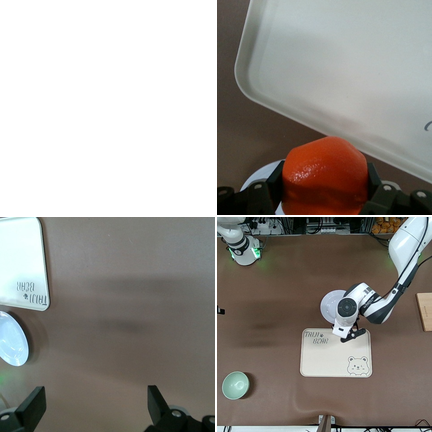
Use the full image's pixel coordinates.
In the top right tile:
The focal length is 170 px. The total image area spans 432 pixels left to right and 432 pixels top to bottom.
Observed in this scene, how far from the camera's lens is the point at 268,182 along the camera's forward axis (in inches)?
4.77

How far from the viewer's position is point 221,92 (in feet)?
0.787

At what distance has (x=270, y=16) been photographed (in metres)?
0.199

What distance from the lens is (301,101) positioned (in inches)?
8.49

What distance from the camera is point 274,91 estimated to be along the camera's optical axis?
220 mm

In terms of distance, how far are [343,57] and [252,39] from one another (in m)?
0.108

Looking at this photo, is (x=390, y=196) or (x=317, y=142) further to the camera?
(x=317, y=142)

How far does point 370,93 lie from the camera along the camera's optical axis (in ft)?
0.643

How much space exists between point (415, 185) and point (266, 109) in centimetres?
21.7

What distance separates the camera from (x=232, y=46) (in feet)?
0.722

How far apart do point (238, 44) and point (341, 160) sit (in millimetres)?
188

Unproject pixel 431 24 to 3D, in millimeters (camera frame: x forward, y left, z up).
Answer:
(165, -107, 83)

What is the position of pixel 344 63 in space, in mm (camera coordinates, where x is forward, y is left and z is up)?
(194, -22, 49)

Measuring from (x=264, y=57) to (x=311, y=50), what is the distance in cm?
5.8

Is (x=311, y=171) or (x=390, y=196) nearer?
(x=390, y=196)

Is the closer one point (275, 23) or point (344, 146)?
point (344, 146)

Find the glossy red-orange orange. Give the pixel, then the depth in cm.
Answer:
(324, 166), 12.4 cm

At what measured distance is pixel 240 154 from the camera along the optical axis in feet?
0.849
